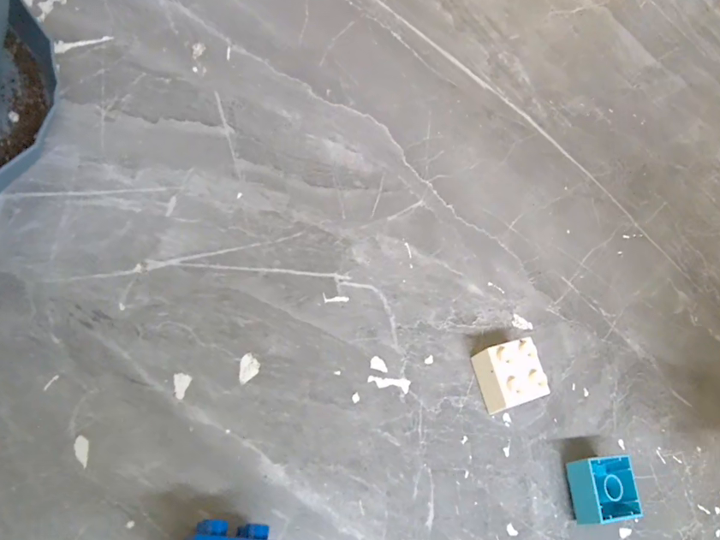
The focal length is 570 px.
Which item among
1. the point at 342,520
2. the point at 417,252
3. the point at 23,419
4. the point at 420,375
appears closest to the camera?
the point at 23,419

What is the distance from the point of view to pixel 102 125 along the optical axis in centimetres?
28.9

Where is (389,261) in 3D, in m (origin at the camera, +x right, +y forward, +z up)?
(0.018, 0.321, 0.004)

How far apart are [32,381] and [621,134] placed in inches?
16.98

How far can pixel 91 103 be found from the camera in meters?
0.291

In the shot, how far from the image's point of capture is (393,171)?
347 mm

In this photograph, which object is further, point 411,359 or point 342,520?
point 411,359

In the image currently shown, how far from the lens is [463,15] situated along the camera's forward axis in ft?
1.416

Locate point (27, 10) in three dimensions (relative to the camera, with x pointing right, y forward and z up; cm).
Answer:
(-14.4, 27.5, 10.6)

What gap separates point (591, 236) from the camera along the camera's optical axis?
0.395 metres

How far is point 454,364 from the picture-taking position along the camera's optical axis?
0.311 m

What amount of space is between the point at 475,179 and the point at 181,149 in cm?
17.9

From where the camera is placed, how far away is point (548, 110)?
42.9 cm

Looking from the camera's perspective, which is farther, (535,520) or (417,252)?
(417,252)

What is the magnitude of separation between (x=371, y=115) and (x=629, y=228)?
0.696 ft

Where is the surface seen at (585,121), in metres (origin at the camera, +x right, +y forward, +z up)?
(0.179, 0.443, 0.110)

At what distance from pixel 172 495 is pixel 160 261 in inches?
3.83

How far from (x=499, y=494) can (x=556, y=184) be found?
212mm

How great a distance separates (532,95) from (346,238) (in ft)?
0.682

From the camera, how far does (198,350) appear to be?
263mm

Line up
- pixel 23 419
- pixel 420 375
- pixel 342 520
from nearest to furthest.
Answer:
pixel 23 419 < pixel 342 520 < pixel 420 375

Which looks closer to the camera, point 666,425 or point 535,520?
point 535,520

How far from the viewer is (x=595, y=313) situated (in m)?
0.368
